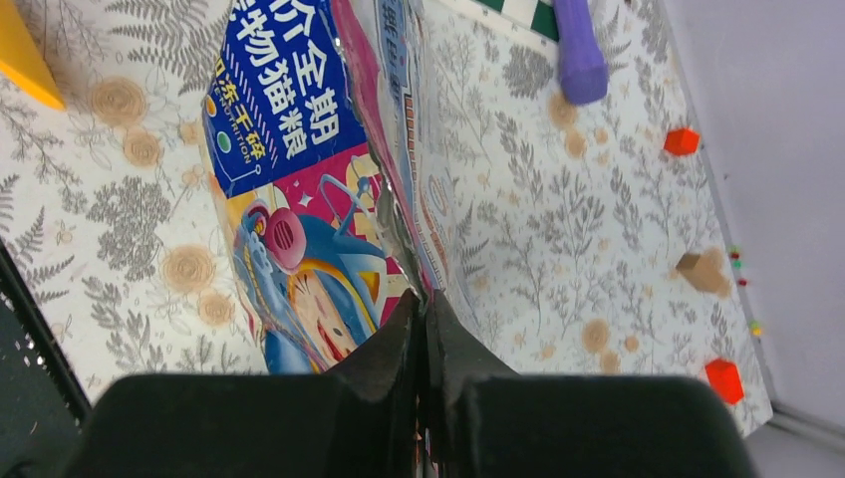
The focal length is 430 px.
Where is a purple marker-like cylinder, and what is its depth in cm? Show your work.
Position in the image: (585, 77)
Endpoints: (560, 53), (600, 49)
Span in the image = √((600 - 560)² + (53 - 49)²) = 40 px
Physical span ≈ 4.1 cm
Distance = focal length · physical span / span in the image = 430 · 4.1 / 40 = 44.1 cm
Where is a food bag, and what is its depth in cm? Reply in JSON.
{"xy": [333, 184], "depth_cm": 16.2}
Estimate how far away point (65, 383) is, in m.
0.341
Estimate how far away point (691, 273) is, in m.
0.528
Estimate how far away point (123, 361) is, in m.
0.354
